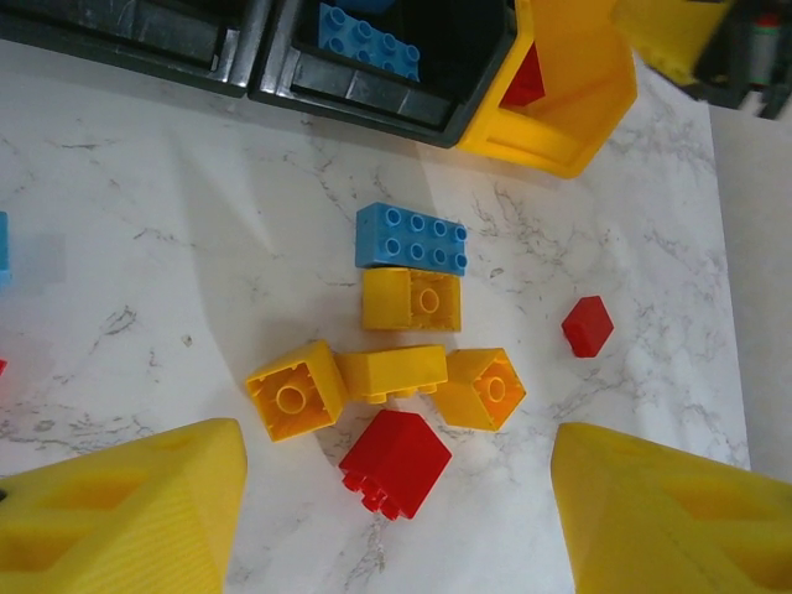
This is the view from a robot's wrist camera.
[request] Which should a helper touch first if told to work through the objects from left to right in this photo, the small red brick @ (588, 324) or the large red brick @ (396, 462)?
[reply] the large red brick
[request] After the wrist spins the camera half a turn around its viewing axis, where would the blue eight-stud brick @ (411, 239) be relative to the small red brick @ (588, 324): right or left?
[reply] right
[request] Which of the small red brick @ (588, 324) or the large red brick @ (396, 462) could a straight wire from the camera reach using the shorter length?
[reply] the large red brick
